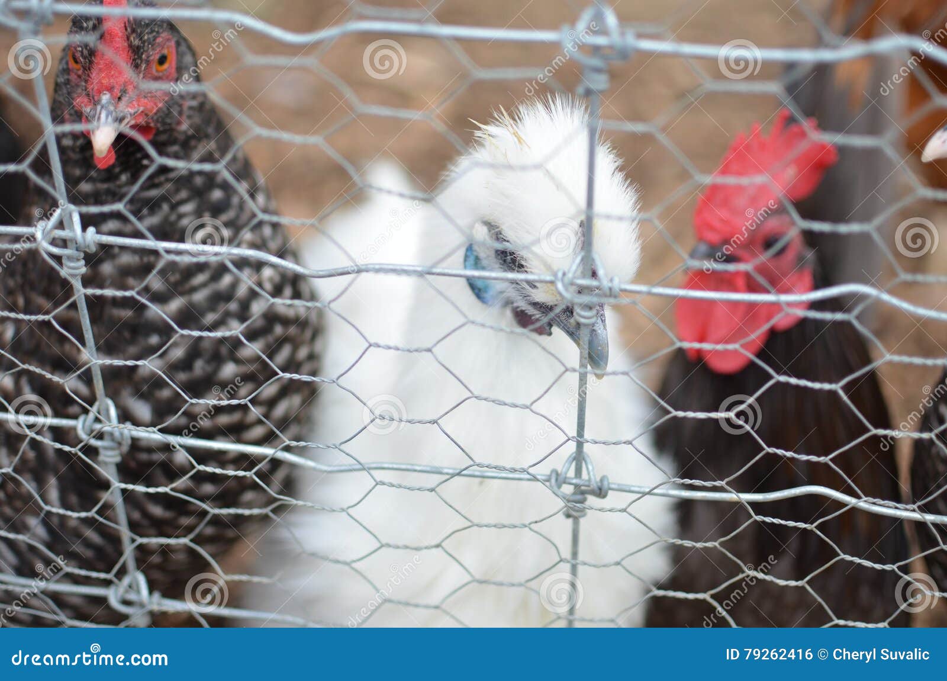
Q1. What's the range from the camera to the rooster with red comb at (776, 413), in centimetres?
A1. 45.4 cm.

